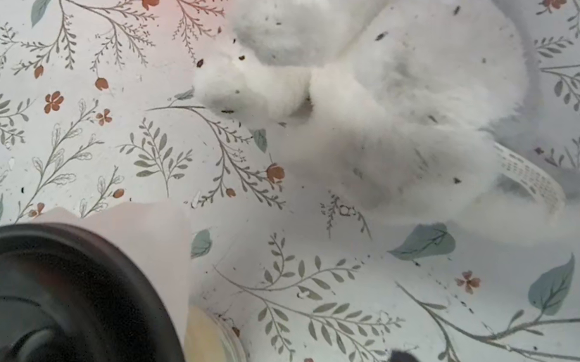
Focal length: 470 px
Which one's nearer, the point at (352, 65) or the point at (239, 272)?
the point at (352, 65)

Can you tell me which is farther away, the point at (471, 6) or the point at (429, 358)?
the point at (429, 358)

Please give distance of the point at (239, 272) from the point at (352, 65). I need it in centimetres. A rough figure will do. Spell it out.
fourteen centimetres

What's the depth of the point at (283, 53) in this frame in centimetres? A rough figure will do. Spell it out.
nineteen centimetres

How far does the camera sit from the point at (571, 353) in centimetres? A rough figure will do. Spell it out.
twenty-seven centimetres

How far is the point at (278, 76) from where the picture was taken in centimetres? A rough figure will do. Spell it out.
twenty-five centimetres

